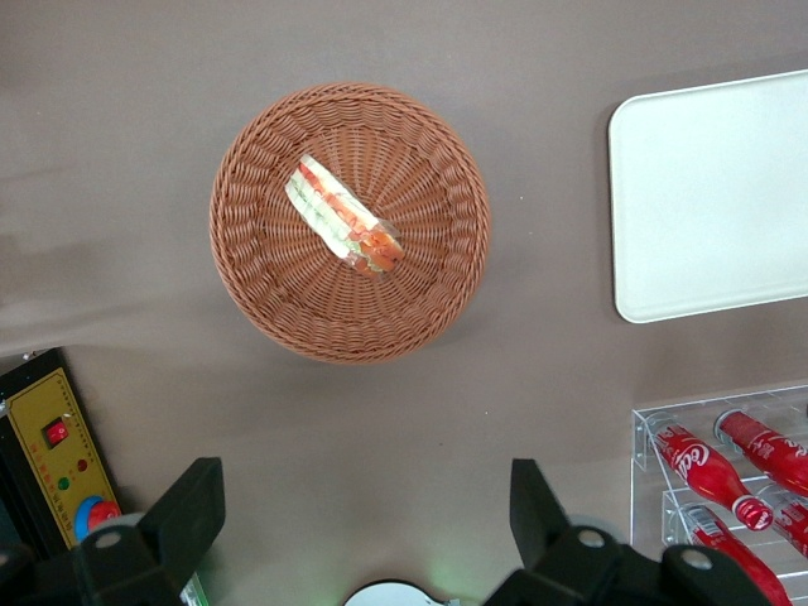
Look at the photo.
is the basket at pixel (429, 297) on the gripper's right side
Return a boolean.
Answer:
true
Along the direction of approach, how far does the basket lie ahead of the tips, in centimeters?
Answer:
40.9cm
